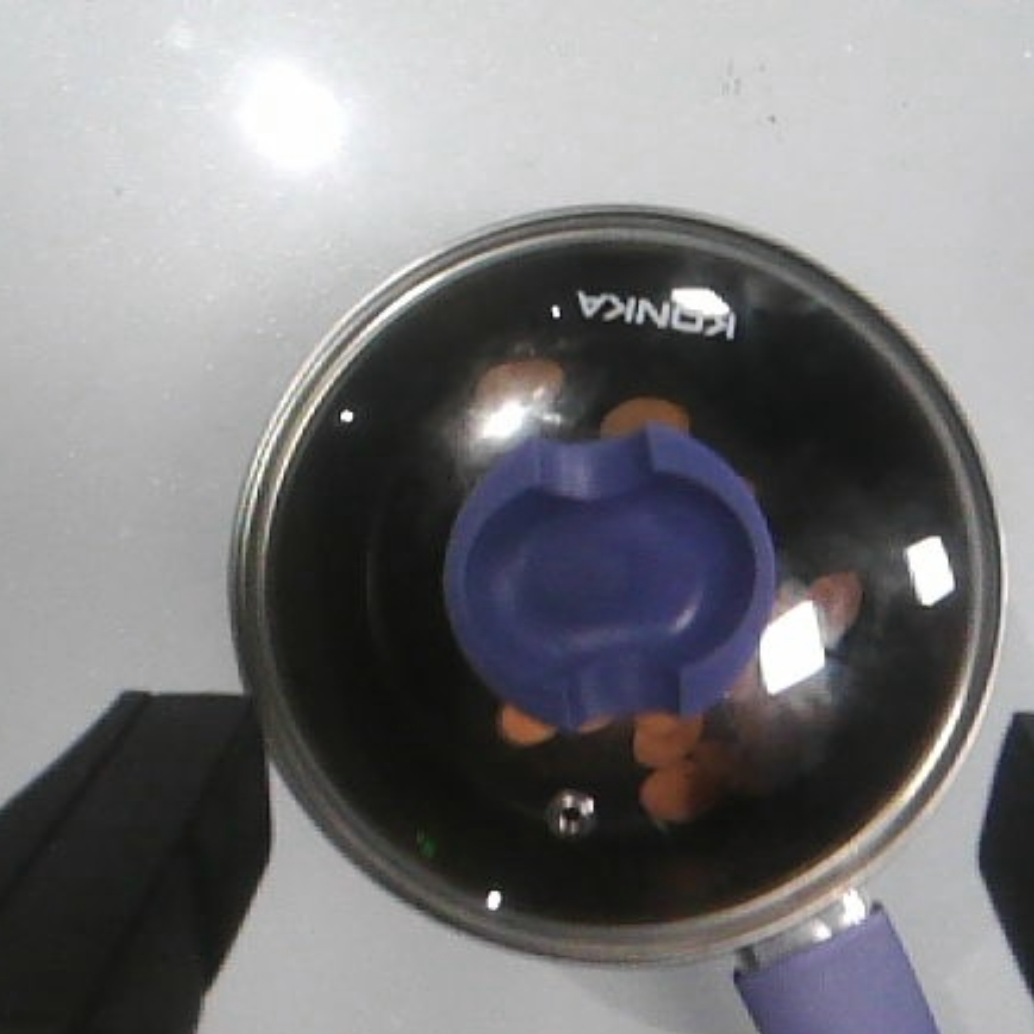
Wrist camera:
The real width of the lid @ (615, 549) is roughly 173 mm.
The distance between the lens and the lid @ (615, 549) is 220 mm.
